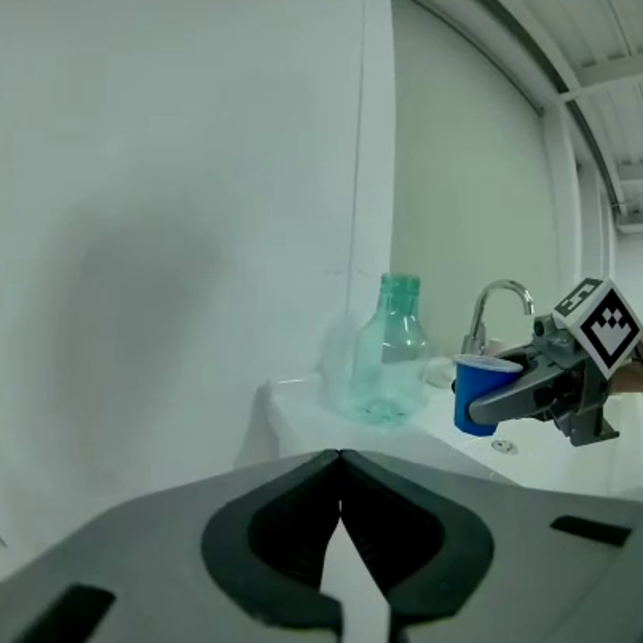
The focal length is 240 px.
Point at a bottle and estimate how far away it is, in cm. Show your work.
Position in the image: (391, 348)
Endpoints: (354, 345), (427, 353)
Size in pixels = sqrt((427 - 354)^2 + (353 - 345)^2) = 73 px
Actual size: about 12.1 cm
Distance from the camera = focal length * actual size / size in pixels = 240 * 12.1 / 73 = 39.8 cm
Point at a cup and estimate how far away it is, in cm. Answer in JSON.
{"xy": [481, 374], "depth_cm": 21.0}
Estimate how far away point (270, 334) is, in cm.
41.7
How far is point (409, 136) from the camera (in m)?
0.66
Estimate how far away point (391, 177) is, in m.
0.47
